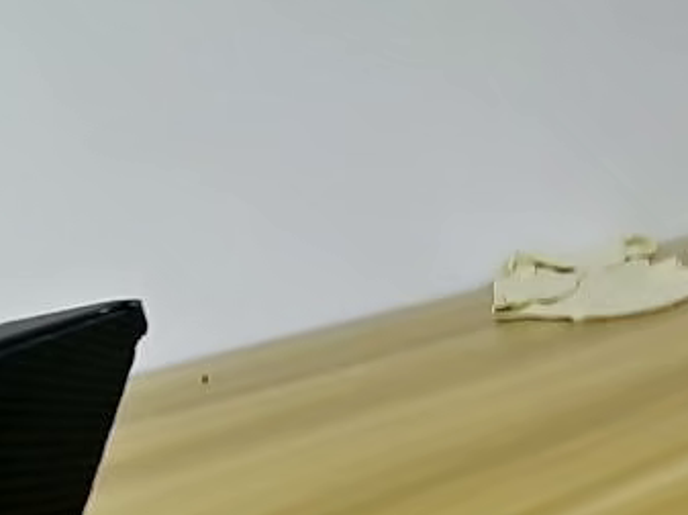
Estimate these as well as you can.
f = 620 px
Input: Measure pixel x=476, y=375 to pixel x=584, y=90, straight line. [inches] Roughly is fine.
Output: 17 inches
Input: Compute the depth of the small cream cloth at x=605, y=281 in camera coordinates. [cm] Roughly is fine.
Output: 63 centimeters
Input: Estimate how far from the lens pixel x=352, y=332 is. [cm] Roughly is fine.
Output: 64 centimeters
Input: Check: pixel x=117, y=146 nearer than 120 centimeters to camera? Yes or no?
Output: yes
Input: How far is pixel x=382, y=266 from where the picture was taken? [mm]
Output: 692 millimeters
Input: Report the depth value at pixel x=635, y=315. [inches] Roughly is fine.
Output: 21 inches
